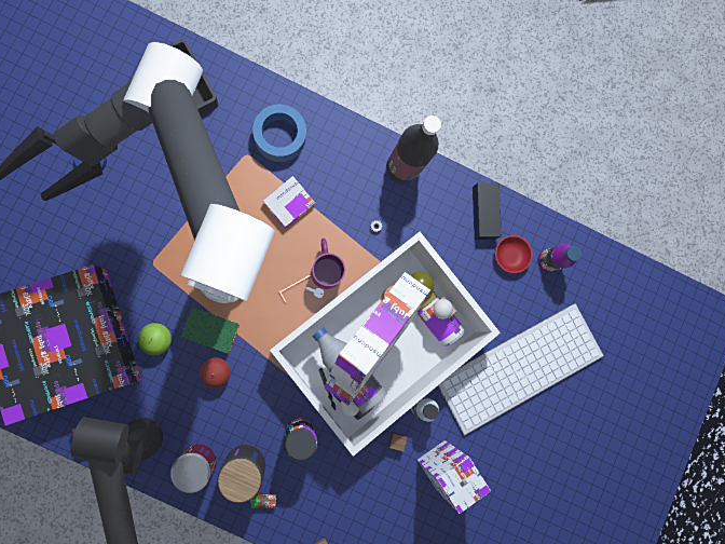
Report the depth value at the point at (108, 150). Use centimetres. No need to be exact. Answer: 99 centimeters
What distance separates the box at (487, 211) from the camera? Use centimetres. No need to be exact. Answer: 140 centimeters
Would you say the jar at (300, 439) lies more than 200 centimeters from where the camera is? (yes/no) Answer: No
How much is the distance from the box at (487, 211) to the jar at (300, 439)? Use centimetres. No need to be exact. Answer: 62 centimeters
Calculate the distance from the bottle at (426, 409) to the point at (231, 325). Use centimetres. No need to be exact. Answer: 43 centimeters
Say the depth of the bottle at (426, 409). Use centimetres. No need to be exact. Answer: 129 centimeters
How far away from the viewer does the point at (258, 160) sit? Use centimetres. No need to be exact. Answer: 140 centimeters
